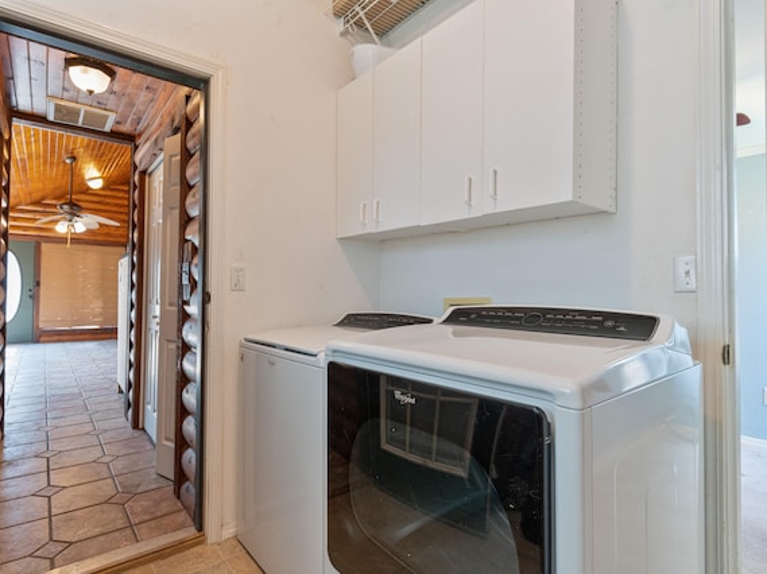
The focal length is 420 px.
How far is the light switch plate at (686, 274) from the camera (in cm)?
131.3
